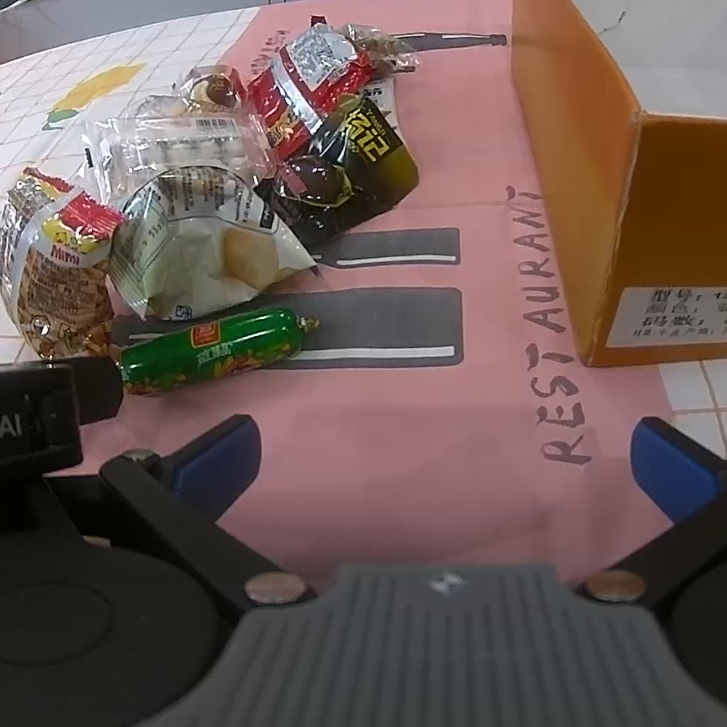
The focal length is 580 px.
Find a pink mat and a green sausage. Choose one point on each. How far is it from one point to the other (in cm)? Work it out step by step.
Pink mat: pixel (426, 405), depth ~ 21.2 cm
Green sausage: pixel (218, 352), depth ~ 21.1 cm
Difference across the image ~ 8.3 cm
Depth difference = 21.2 - 21.1 = 0.1 cm
Total distance = sqrt(difference across the image**2 + depth difference**2) = sqrt(8.3**2 + 0.1**2) = 8.3 cm
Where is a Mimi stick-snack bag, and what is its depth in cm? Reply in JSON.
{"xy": [56, 270], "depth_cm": 18.7}
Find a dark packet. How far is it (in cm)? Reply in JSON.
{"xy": [349, 165], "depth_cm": 28.3}
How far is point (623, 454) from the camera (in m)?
0.194
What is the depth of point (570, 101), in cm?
21.5
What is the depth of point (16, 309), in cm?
19.3
